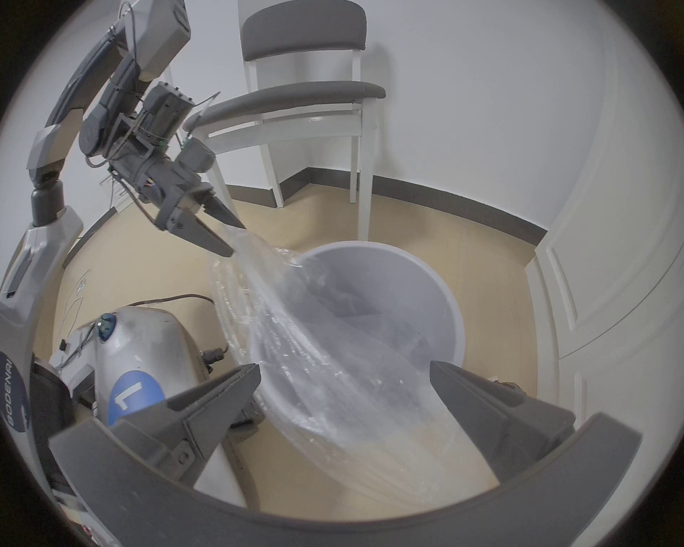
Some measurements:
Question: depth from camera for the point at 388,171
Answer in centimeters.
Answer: Roughly 73.5 centimeters from the viewpoint.

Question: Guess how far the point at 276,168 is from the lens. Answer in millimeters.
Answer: It's 692 millimeters away.

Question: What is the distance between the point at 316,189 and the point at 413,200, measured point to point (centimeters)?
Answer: 48.7 centimeters or so.

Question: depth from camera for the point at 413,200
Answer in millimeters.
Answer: It's about 774 millimeters away.

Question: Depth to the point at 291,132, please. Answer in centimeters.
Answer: I'd say 27.2 centimeters.

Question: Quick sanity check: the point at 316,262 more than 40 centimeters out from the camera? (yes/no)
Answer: No.

